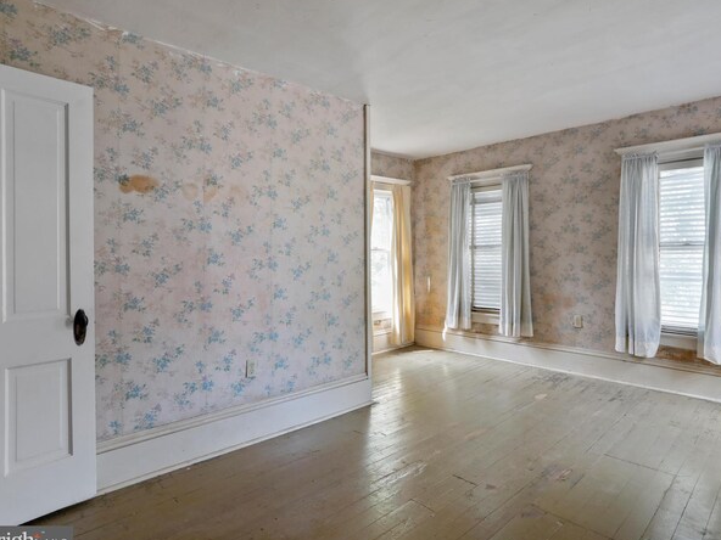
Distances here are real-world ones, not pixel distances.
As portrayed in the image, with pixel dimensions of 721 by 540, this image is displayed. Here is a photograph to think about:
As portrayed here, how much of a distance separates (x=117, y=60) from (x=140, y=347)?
1.60 metres

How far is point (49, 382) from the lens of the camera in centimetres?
207

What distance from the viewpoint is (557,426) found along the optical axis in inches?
124

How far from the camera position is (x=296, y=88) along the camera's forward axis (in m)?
3.21

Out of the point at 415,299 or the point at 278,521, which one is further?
the point at 415,299

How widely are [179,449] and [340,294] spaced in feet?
5.12

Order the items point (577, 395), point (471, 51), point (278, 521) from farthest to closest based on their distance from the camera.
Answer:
1. point (577, 395)
2. point (471, 51)
3. point (278, 521)

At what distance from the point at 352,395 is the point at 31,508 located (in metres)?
2.12

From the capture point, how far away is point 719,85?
3.30 metres

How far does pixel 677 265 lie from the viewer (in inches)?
149

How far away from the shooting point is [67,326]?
2108mm

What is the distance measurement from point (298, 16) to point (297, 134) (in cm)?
101

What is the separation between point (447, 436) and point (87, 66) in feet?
10.2

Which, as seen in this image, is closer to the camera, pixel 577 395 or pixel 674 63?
pixel 674 63

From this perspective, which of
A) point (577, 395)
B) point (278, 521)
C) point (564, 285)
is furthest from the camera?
point (564, 285)

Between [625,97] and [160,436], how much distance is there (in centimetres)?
425

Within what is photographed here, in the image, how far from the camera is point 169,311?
2.58 m

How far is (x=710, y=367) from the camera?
11.9 feet

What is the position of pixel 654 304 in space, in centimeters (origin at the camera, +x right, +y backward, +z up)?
(265, -385, -31)

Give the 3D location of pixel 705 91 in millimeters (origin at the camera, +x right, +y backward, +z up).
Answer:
(2791, -3426, 1442)

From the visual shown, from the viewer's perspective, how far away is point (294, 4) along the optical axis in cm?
217

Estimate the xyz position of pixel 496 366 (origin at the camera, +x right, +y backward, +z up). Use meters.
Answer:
(1.52, -4.80, -1.08)

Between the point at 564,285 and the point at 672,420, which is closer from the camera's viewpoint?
the point at 672,420
